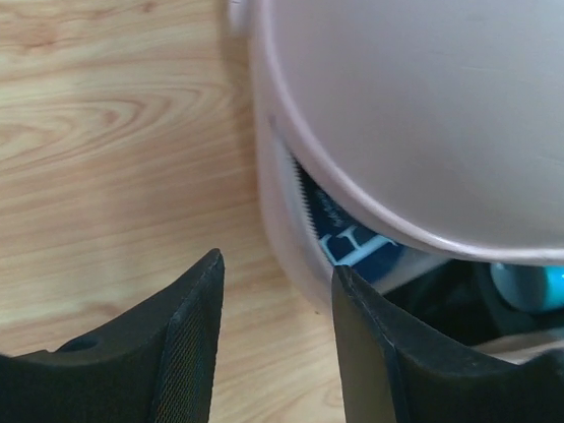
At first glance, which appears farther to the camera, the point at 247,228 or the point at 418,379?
the point at 247,228

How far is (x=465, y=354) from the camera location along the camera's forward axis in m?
0.076

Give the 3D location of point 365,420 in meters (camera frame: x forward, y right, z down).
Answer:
(0.087, 0.017, 0.042)

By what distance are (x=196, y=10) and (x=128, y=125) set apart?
9.1 cm

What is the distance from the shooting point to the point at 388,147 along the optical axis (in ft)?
0.439

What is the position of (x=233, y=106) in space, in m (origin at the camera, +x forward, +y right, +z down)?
(0.283, -0.032, -0.068)

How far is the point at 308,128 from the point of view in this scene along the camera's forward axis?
5.51 inches

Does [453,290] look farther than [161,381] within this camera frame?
Yes

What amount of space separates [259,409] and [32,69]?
24.3 centimetres

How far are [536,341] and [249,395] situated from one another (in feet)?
0.511

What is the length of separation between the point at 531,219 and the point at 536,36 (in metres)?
0.050

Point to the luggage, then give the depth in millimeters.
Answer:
[473,117], 124 millimeters

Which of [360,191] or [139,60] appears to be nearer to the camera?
[360,191]

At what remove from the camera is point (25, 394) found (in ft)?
0.129

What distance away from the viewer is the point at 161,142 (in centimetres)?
26.9

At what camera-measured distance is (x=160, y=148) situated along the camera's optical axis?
269 mm

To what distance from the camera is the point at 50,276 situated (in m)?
0.244

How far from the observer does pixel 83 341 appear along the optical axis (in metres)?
0.078
